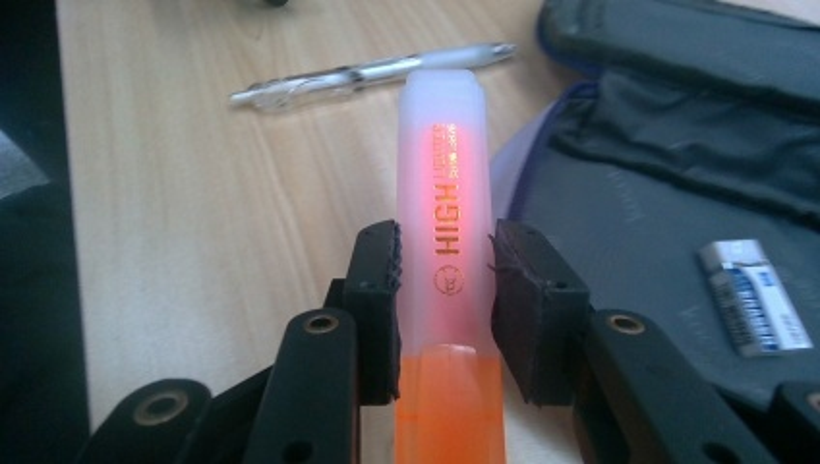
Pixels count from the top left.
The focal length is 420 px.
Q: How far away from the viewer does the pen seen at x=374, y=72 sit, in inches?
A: Estimated at 8.2in.
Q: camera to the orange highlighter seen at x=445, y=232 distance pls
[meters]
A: Maybe 0.096m.
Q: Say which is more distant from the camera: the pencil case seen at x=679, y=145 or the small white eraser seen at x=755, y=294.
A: The pencil case is deeper.
